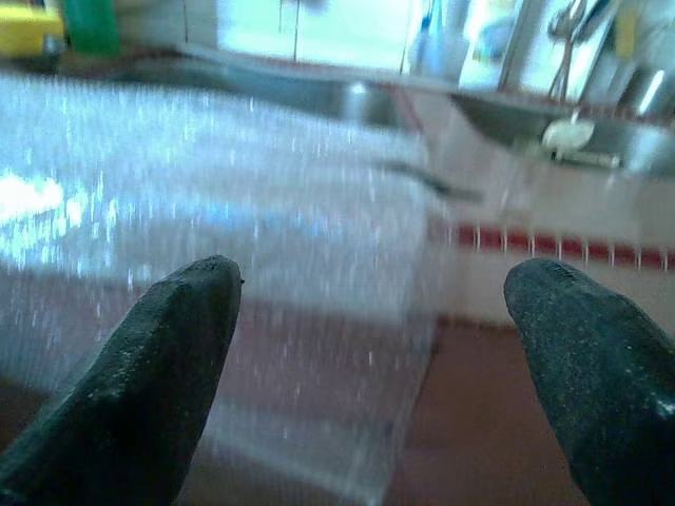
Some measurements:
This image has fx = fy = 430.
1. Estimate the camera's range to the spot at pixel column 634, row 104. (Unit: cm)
around 73.4 cm
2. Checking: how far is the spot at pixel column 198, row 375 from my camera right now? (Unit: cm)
around 7.6 cm
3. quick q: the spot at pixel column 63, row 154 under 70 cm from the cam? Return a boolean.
true
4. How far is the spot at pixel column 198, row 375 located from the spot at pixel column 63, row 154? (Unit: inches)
around 10.8 in
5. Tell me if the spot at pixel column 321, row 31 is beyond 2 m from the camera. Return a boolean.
false
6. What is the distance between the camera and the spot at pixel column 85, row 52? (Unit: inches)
around 23.2 in
